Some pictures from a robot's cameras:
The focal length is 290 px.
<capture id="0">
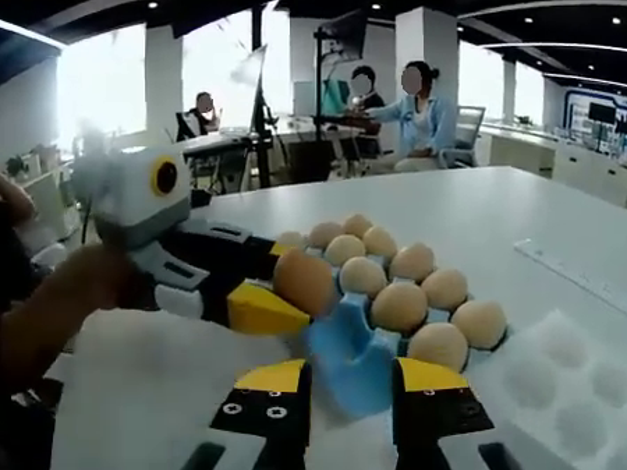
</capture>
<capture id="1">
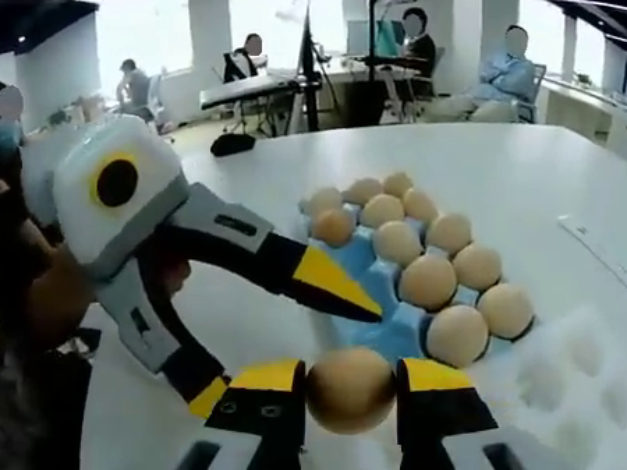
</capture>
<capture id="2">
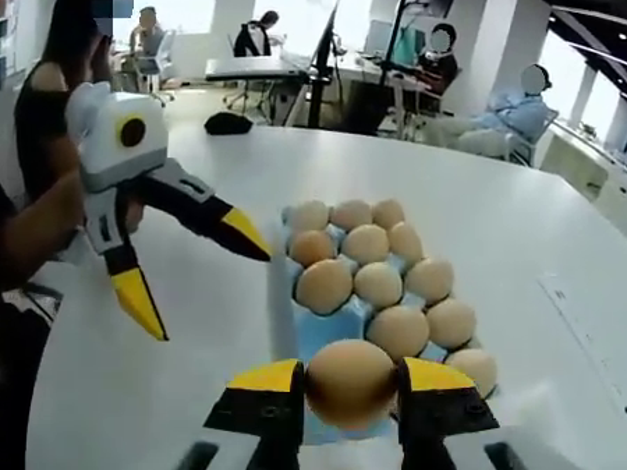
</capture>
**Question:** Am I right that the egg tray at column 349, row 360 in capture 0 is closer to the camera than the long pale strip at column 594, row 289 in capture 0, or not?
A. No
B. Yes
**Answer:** B

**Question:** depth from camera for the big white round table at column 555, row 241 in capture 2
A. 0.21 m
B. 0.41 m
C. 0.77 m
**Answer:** B

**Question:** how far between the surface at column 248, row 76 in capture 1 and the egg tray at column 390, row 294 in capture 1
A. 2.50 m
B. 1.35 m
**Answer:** A

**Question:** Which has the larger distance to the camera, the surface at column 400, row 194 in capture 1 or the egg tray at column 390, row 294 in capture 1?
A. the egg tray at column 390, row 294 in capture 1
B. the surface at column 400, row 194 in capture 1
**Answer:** B

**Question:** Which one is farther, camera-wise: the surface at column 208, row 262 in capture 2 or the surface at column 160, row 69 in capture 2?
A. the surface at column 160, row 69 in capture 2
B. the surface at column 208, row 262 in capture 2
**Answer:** A

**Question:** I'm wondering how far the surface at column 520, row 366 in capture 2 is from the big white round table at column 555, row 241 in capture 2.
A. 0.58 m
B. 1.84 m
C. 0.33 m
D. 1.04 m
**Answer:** C

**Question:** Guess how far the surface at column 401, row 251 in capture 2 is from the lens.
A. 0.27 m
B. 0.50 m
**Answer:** A

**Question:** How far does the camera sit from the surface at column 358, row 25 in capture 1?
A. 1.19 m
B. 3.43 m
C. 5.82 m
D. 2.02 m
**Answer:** B

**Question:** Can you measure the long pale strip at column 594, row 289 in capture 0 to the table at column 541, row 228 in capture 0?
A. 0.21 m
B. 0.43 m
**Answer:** A

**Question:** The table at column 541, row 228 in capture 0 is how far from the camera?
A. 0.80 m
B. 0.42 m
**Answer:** B

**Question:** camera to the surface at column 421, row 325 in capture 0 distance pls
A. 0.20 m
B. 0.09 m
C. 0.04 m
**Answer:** A

